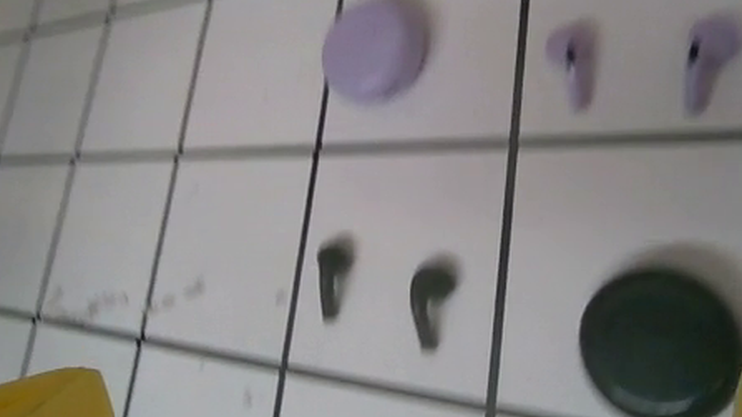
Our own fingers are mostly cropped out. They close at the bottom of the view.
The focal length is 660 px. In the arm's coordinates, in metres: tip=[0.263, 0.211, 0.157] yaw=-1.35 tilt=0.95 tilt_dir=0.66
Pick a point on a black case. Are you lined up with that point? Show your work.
Black case: pixel (661, 344)
Where the gripper would land, going straight down: (642, 399)
Error right in the image ≈ 0.008 m
Error up in the image ≈ 0.016 m
Image right, in the arm's axes = (cos(yaw), sin(yaw)) = (cos(-1.35), sin(-1.35)) = (0.219, -0.976)
Image up, in the arm's axes = (-sin(yaw), cos(yaw)) = (0.976, 0.219)
Move = error right × image right + error up × image up = 0.008 × (0.219, -0.976) + 0.016 × (0.976, 0.219) = (0.017, -0.004) m
Goal = tip + move = (0.263, 0.211) + (0.017, -0.004) = (0.280, 0.207) m
Length of the move = √(0.017² + (-0.004)²) = 0.017 m
Lined up (within 0.02 m)? 0.017 < 0.02, so yes
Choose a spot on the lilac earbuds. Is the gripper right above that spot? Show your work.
Lilac earbuds: pixel (573, 63)
Where the gripper would land, going straight down: (642, 399)
Error right in the image ≈ -0.012 m
Error up in the image ≈ 0.122 m
Image right, in the arm's axes = (cos(yaw), sin(yaw)) = (cos(-1.35), sin(-1.35)) = (0.219, -0.976)
Image up, in the arm's axes = (-sin(yaw), cos(yaw)) = (0.976, 0.219)
Move = error right × image right + error up × image up = -0.012 × (0.219, -0.976) + 0.122 × (0.976, 0.219) = (0.116, 0.038) m
Goal = tip + move = (0.263, 0.211) + (0.116, 0.038) = (0.379, 0.249) m
Length of the move = √(0.116² + 0.038²) = 0.122 m
Lined up (within 0.02 m)? 0.122 ≥ 0.02, so no
